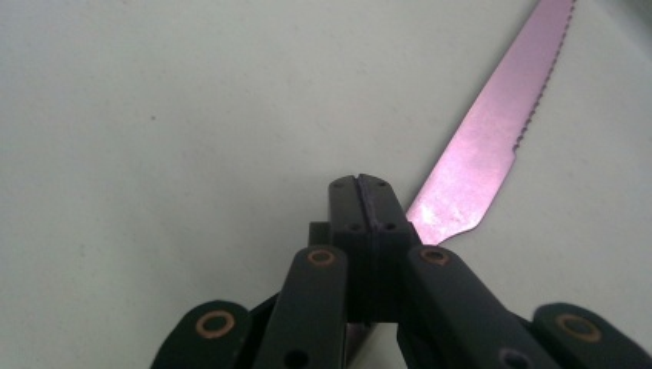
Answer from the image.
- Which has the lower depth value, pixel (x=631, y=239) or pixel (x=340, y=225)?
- Going with pixel (x=340, y=225).
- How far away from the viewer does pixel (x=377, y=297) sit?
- 7.7 cm from the camera.
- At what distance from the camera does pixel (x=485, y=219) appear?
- Looks like 10.7 cm.
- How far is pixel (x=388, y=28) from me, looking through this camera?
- Its depth is about 11.9 cm.
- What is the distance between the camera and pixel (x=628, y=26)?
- Approximately 10.7 cm.
